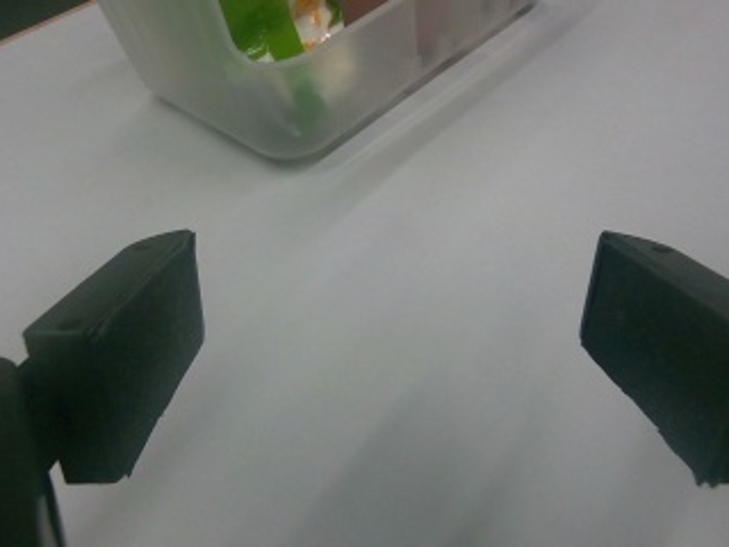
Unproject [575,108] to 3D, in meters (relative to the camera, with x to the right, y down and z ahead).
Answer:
(0.099, -0.078, 0.233)

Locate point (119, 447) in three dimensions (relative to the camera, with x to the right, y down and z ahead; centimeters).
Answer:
(-3.7, 2.6, 7.4)

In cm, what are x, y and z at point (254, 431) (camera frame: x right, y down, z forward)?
(-3.2, 4.6, 14.3)

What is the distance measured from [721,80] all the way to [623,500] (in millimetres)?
215

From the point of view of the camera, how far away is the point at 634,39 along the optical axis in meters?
0.27

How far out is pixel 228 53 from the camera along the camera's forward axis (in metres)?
0.17

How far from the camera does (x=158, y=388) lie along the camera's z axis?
8.6 centimetres

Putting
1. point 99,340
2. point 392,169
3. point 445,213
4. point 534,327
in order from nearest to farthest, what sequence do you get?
point 99,340
point 534,327
point 445,213
point 392,169

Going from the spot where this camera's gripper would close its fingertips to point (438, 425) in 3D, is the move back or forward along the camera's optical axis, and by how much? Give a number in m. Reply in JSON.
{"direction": "forward", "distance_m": 0.032}

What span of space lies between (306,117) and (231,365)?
0.10m

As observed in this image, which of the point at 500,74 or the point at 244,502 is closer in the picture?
the point at 244,502

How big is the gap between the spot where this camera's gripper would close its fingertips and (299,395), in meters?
0.06

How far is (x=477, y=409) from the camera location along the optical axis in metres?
0.14

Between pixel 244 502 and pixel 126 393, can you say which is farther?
pixel 244 502

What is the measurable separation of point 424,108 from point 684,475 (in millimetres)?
184

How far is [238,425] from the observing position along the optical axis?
0.14 metres

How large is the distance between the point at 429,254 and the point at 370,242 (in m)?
0.02

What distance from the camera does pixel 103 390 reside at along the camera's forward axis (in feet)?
0.23

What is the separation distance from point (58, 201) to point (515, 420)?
0.701ft

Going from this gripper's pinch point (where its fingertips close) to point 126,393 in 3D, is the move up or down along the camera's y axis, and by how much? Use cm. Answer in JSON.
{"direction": "down", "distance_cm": 2.3}

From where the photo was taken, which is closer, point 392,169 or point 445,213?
point 445,213

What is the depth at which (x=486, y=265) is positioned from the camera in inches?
6.90

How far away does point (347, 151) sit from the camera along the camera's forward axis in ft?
0.74

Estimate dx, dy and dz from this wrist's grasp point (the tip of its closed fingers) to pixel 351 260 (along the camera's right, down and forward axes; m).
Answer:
(-0.008, 0.000, 0.075)

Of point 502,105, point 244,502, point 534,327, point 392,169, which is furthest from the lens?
point 502,105

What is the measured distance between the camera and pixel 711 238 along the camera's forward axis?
17.4 cm

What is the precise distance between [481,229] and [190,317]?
12.2 cm
